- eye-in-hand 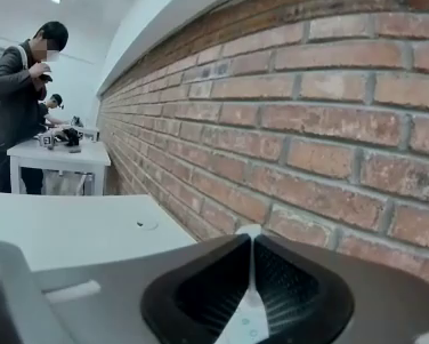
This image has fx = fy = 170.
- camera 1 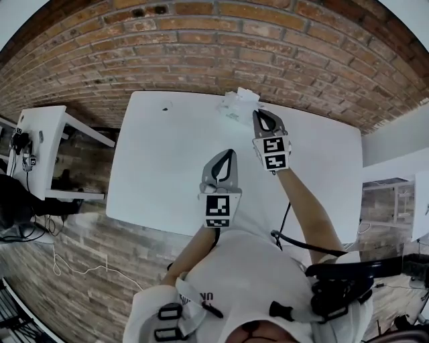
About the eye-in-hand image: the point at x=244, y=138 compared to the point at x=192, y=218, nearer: The point at x=244, y=138.
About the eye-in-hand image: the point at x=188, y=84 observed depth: 50 cm.
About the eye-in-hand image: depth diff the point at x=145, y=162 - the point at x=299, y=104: 49 cm.
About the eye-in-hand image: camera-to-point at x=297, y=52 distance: 23 cm.
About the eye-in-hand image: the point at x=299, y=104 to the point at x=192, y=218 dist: 37 cm.
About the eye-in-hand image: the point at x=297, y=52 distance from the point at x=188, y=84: 35 cm.
